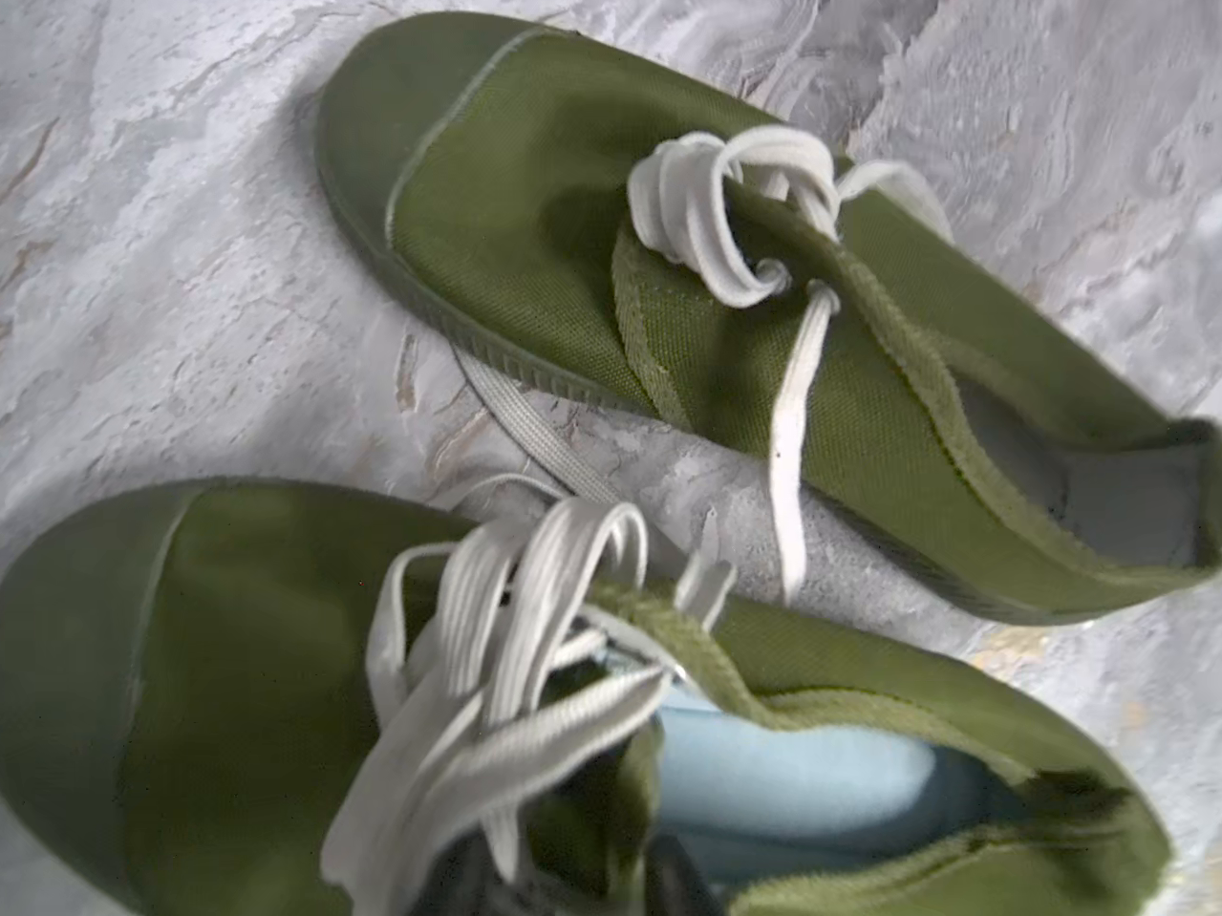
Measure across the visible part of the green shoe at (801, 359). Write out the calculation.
True size ≈ 24.4 cm
Endpoints: (319, 118), (1218, 567)
Apparent size = sqrt((1218 - 319)^2 + (567 - 118)^2) = 1005 px
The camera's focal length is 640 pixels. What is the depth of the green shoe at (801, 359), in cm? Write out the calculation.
Depth = focal length * true size / apparent size = 640 * 24.4 / 1005 = 15.5 cm
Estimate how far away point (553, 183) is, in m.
0.171
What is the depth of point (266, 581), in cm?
13.6
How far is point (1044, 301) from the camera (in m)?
0.226
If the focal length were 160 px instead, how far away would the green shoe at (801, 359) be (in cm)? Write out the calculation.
Depth = focal length * true size / apparent size = 160 * 24.4 / 1005 = 3.9 cm
